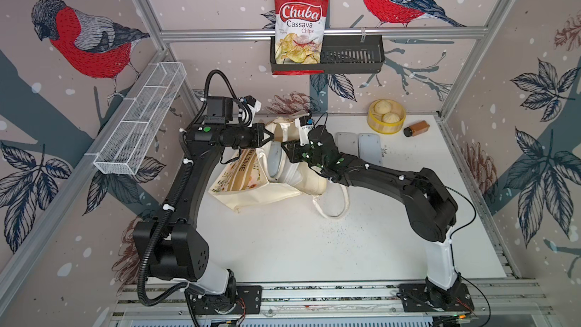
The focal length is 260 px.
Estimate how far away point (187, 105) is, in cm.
118.7
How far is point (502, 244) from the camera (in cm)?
89.8
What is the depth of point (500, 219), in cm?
92.4
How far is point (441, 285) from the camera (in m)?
0.628
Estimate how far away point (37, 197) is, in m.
0.542
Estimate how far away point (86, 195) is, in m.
0.664
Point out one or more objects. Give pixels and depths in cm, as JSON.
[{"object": "white wire mesh tray", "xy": [123, 153], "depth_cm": 70.7}, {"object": "red Chuba cassava chips bag", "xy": [302, 16], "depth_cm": 84.4}, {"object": "small brown bottle", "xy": [422, 127], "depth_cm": 114.0}]
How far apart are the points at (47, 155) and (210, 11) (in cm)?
63.3
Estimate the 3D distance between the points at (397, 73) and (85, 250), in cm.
119.7
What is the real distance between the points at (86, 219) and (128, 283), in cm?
27.2
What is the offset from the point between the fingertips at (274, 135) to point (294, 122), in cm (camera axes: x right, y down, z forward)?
6.1, -4.2, 1.9
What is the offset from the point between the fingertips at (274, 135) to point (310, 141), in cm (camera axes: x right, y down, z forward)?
11.0, 1.6, -9.3
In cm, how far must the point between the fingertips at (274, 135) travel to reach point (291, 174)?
18.4
